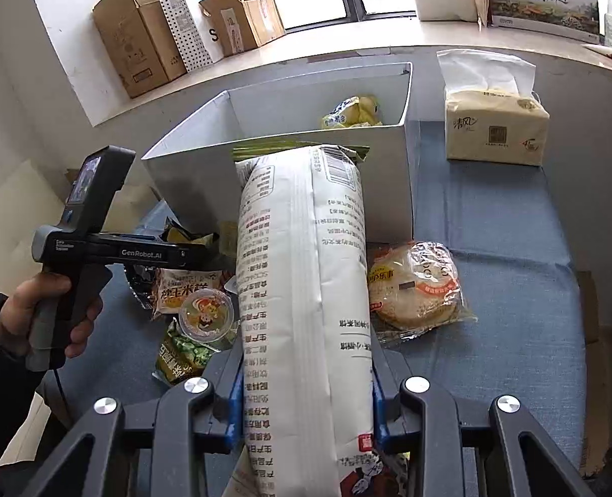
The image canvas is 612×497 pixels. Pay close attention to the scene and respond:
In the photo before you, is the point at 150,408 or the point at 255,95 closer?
the point at 150,408

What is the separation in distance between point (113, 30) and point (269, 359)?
1.11 m

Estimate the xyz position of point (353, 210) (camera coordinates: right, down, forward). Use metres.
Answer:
(0.016, -0.013, 0.101)

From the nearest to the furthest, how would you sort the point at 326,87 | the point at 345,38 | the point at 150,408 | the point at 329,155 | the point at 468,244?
the point at 150,408 < the point at 329,155 < the point at 468,244 < the point at 326,87 < the point at 345,38

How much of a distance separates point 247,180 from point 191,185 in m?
0.23

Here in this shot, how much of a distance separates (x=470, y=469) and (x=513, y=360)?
0.273ft

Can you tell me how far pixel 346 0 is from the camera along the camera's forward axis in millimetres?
742

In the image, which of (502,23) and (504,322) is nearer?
(504,322)

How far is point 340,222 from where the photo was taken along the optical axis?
3.75 inches

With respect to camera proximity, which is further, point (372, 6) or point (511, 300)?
point (372, 6)

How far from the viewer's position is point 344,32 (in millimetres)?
606

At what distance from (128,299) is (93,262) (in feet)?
0.47

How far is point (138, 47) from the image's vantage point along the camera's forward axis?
70.2 centimetres

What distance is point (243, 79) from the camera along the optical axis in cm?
51.8

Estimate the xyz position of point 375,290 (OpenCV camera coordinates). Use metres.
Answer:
(0.055, 0.033, 0.238)

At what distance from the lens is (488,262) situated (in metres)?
0.24

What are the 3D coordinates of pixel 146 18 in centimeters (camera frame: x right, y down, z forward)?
(-46.3, -67.0, 62.4)

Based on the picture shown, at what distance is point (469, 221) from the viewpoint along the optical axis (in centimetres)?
27.8

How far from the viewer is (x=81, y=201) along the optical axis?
204 mm

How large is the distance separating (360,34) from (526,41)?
0.34 m

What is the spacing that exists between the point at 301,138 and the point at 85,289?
0.22 m

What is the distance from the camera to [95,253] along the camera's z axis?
0.676 feet

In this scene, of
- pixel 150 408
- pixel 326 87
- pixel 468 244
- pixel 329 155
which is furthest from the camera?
pixel 326 87
